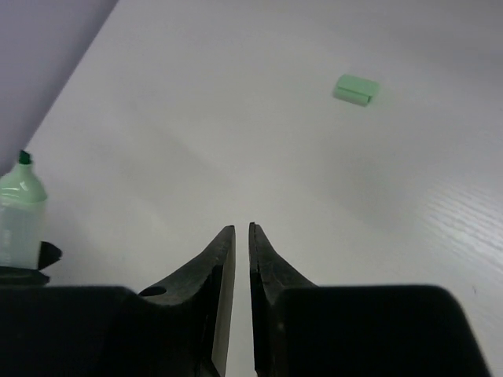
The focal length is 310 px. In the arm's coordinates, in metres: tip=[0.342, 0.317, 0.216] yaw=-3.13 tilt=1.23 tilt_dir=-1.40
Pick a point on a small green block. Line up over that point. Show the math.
Small green block: pixel (354, 89)
Where the gripper would land: (321, 262)
Gap right in the picture ~ 0.053 m
Gap up in the picture ~ 0.167 m
Picture right, in the arm's axes = (cos(yaw), sin(yaw)) = (cos(-3.13), sin(-3.13)) = (-1.000, -0.012)
Picture up, in the arm's axes = (-sin(yaw), cos(yaw)) = (0.012, -1.000)
Move = gap right * picture right + gap up * picture up = 0.053 * (-1.000, -0.012) + 0.167 * (0.012, -1.000) = (-0.051, -0.168) m
Target = tip + move = (0.342, 0.317) + (-0.051, -0.168) = (0.291, 0.149) m
Distance to move = sqrt((-0.051)**2 + (-0.168)**2) = 0.176 m
Lined up to begin with (within 0.02 m)? 0.176 >= 0.02, so no
